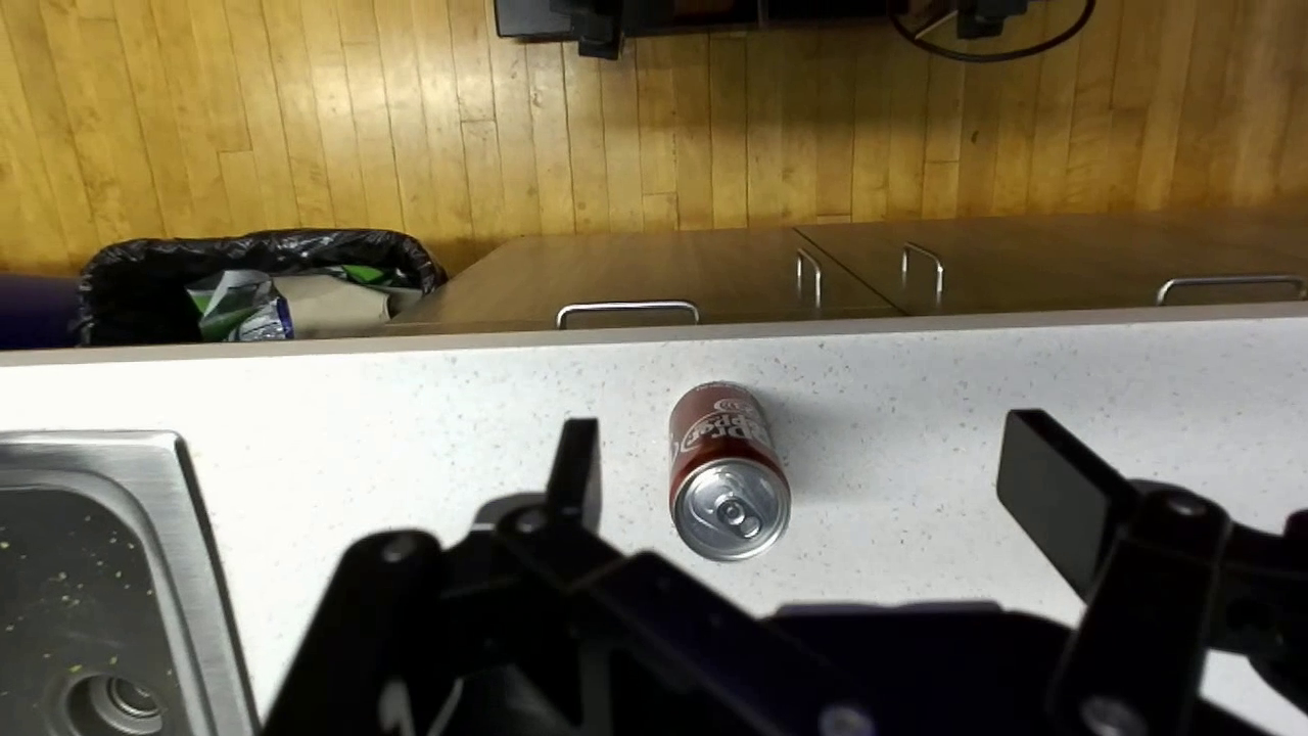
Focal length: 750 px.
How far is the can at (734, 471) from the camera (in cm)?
33.8
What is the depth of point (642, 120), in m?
1.185
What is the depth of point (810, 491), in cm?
45.6
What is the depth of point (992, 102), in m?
1.179
